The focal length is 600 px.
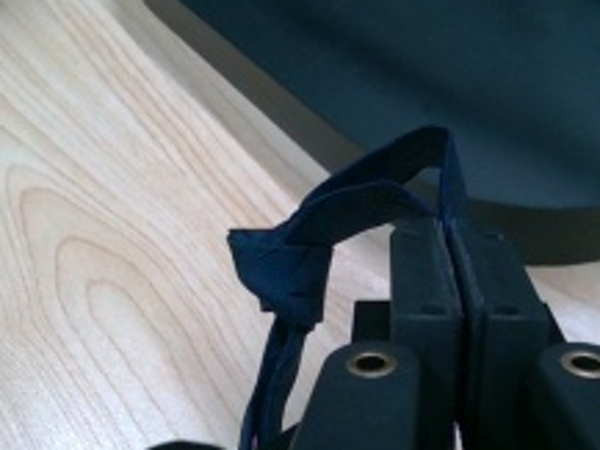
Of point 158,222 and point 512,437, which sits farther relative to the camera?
point 158,222

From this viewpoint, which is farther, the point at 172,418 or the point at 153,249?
the point at 153,249

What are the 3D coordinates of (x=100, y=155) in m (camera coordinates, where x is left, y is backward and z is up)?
(0.070, -0.230, 0.024)

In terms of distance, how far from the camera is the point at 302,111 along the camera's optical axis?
19.0cm

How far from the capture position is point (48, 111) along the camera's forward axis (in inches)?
9.85

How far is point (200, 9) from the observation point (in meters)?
0.271

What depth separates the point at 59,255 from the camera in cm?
20.7

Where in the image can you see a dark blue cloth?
[344, 230]

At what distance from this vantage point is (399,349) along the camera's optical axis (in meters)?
0.072

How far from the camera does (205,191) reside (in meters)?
0.211

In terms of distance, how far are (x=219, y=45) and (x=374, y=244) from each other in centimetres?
9.3

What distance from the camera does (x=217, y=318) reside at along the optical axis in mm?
182

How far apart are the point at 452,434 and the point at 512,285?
2.2 centimetres

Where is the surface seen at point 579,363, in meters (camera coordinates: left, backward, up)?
(-0.034, -0.068, -0.017)

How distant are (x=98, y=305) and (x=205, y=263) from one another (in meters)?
0.034

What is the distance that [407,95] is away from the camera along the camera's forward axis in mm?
219

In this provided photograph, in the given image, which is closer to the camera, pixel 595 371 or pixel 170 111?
pixel 595 371

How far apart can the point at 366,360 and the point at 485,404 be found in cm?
1.8
